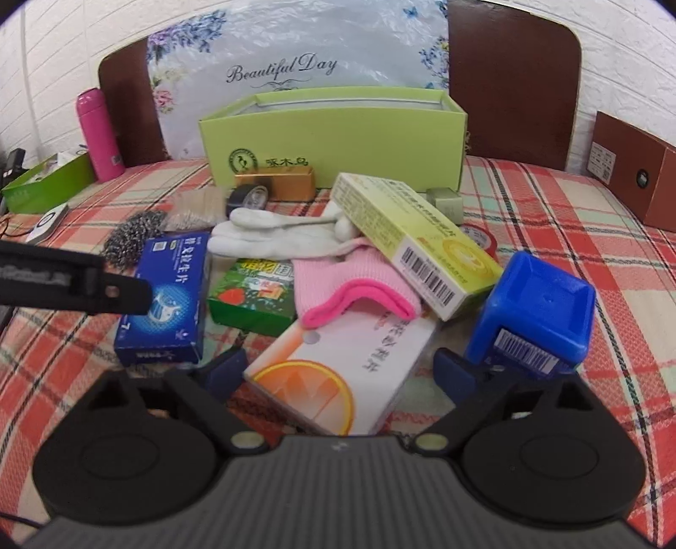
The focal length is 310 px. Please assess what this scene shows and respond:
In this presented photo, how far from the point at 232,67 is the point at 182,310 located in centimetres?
40.1

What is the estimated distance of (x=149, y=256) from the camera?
0.207 m

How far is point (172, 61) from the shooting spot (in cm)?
37.7

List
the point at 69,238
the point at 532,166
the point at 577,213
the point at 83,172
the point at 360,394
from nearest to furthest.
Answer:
the point at 360,394 < the point at 577,213 < the point at 69,238 < the point at 532,166 < the point at 83,172

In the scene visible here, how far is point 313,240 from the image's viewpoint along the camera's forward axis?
210 millimetres

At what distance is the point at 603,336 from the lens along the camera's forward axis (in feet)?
0.520

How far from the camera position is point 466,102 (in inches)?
14.40

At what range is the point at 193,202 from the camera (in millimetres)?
276

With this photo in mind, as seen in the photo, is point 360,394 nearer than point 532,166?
Yes

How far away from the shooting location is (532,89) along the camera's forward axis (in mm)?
325

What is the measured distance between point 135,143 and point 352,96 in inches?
17.10

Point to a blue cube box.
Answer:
[536,312]

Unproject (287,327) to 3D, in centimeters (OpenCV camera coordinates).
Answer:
(-2.8, 3.0, 17.2)

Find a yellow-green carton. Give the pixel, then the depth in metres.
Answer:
(415, 241), 0.161 metres

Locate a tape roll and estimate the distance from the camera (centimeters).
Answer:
(248, 199), 27.4 centimeters

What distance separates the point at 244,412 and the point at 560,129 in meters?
0.518

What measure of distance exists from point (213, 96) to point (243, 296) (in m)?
0.405

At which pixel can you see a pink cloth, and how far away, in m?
[354, 282], 0.152 m

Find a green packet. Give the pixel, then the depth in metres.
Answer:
[252, 296], 0.181 metres

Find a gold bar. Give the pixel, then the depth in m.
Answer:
[279,180], 0.296 m

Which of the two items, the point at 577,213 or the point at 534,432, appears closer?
the point at 534,432

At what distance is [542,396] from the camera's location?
0.067m

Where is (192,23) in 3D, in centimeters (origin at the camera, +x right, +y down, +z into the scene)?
(-23.0, -39.4, 33.6)
